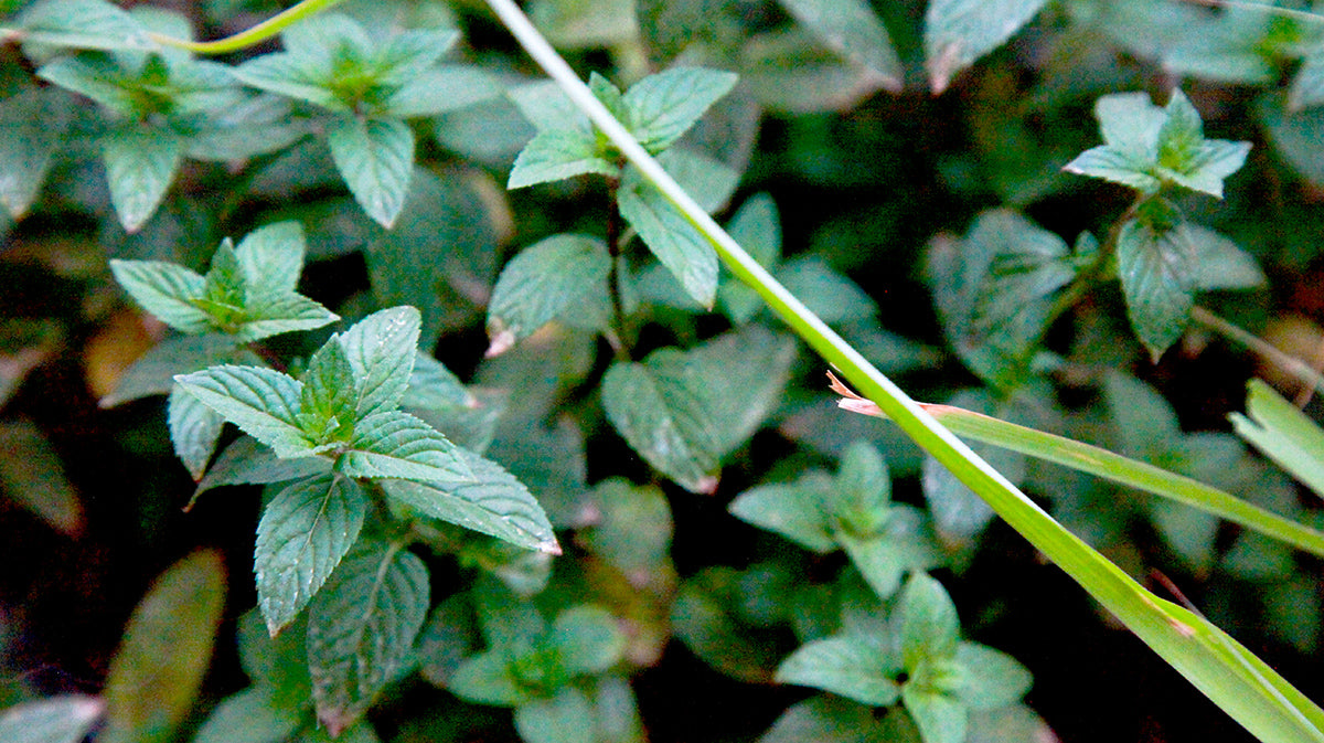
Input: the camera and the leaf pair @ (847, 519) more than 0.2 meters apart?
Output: Yes
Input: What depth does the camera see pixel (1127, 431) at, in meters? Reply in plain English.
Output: The range from the camera to pixel (1127, 431) is 0.308 meters.
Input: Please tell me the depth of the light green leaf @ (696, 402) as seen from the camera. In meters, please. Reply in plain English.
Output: From the viewpoint of this photo, the light green leaf @ (696, 402) is 0.288 meters away.
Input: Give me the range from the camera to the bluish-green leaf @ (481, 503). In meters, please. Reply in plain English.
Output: In camera coordinates, the bluish-green leaf @ (481, 503) has a depth of 0.226 meters.
